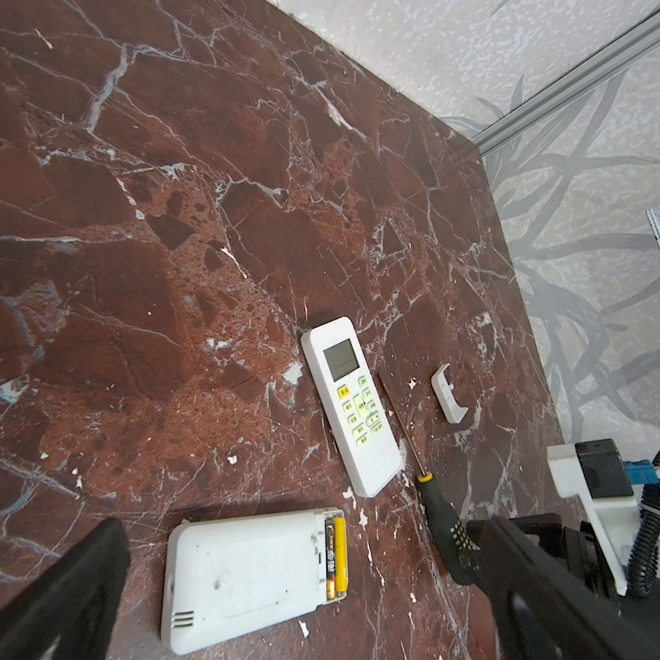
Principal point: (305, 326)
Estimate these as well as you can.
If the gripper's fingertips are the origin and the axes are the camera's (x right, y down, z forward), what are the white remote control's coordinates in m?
0.042, 0.014, 0.201

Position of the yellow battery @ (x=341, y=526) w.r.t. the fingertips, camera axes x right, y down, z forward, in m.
0.027, 0.082, 0.172

